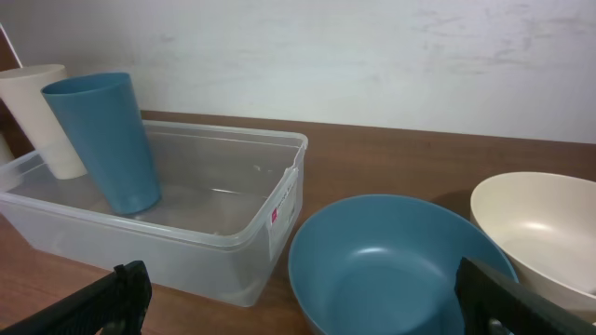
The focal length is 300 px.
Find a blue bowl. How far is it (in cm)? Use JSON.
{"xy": [379, 249], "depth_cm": 31.2}
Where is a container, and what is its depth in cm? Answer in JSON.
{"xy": [208, 238], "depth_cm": 22.5}
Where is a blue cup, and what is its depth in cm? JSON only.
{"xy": [91, 101], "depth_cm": 31.4}
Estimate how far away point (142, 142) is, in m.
0.374
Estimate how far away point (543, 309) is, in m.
0.064
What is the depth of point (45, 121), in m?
0.440
